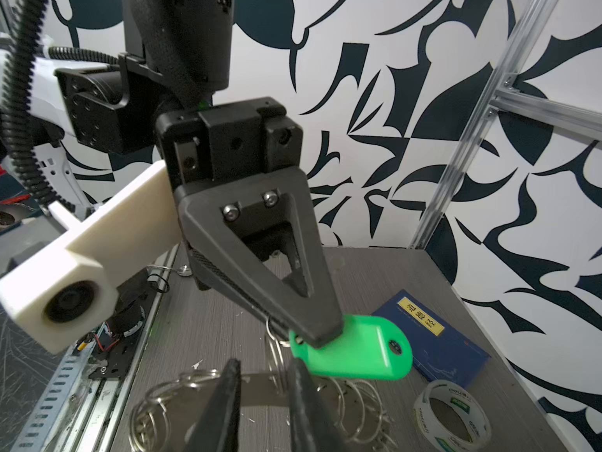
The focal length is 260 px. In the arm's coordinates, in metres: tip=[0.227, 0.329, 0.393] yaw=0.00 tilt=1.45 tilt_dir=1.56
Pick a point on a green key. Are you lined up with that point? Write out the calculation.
Green key: pixel (358, 357)
Going straight down, the gripper lands: below the picture
Gap right in the picture ≈ 0.036 m
Gap up in the picture ≈ 0.004 m
Picture right, in the arm's axes = (cos(yaw), sin(yaw)) = (cos(0.00), sin(0.00)) = (1.000, 0.000)
Picture up, in the arm's axes = (-sin(yaw), cos(yaw)) = (0.000, 1.000)
Move = gap right × picture right + gap up × picture up = 0.036 × (1.000, 0.000) + 0.004 × (0.000, 1.000) = (0.036, 0.004) m
New position = tip + move = (0.227, 0.329) + (0.036, 0.004) = (0.263, 0.333) m
Distance to move = √(0.036² + 0.004²) = 0.036 m
Lined up (within 0.02 m)? 0.036 ≥ 0.02, so no
